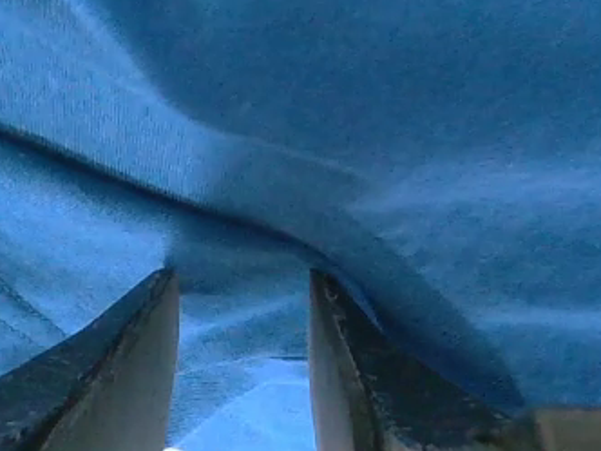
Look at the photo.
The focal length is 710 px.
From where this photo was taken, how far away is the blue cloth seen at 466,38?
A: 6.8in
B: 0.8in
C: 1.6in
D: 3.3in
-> D
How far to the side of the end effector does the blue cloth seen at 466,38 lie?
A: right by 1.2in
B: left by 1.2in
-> A
